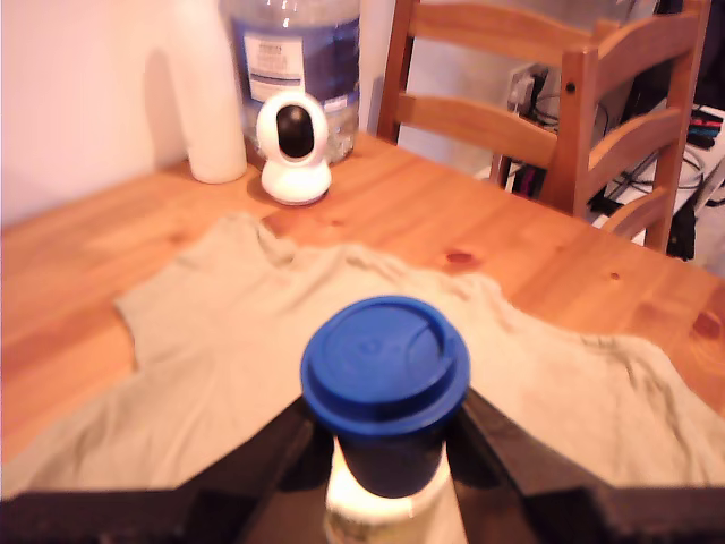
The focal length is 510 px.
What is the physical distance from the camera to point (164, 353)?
1.347 feet

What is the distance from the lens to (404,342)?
0.350 ft

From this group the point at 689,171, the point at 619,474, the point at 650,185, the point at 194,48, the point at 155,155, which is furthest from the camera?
the point at 689,171

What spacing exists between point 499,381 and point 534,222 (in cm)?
24.6

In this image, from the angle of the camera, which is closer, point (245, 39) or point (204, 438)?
point (204, 438)

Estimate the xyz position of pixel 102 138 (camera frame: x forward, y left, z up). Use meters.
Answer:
(0.589, 0.301, 0.158)

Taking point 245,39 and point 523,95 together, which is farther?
point 523,95

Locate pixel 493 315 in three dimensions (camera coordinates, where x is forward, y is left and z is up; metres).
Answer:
(0.452, -0.113, -0.035)

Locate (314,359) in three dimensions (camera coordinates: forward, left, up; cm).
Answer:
(10.4, 1.1, -1.7)

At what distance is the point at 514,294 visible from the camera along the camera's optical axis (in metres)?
0.487

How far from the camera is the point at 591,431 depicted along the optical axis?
0.368 metres

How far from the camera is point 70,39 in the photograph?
0.518 meters

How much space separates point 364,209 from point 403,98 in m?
0.301

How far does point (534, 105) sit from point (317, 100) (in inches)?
35.30

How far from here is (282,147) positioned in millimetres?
560

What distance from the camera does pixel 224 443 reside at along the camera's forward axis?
356mm

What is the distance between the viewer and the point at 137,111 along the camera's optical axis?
60.4 cm

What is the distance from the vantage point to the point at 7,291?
473 millimetres

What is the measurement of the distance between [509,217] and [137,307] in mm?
403

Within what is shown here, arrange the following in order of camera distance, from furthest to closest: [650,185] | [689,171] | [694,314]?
1. [689,171]
2. [650,185]
3. [694,314]

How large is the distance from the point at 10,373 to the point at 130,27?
37.8 cm

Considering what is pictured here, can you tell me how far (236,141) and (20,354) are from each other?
0.329 metres
